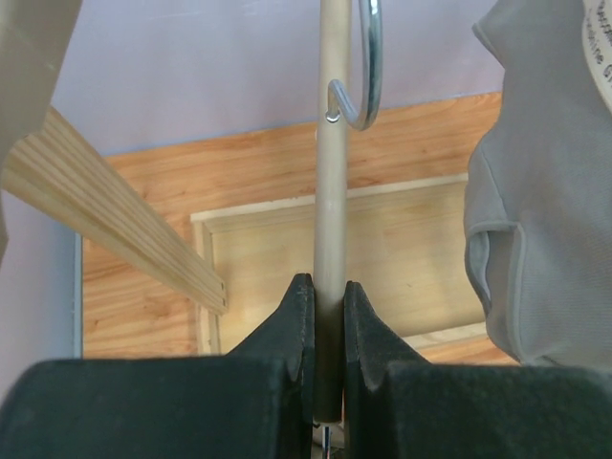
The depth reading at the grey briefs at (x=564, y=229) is 0.22 metres.
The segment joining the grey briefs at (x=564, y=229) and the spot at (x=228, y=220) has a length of 0.46 metres.
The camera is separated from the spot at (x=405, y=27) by 0.57 metres.
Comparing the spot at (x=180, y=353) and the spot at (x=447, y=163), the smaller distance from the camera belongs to the spot at (x=180, y=353).
